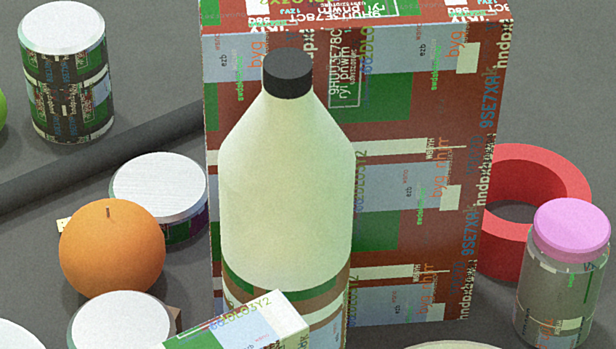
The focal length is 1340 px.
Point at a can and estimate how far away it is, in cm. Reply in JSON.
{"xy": [67, 72], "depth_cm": 114.1}
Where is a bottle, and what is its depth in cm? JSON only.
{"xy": [288, 201], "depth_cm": 82.2}
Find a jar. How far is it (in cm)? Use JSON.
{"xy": [561, 273], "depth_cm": 97.5}
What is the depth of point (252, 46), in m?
0.852
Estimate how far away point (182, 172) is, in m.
1.129
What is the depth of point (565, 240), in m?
0.968
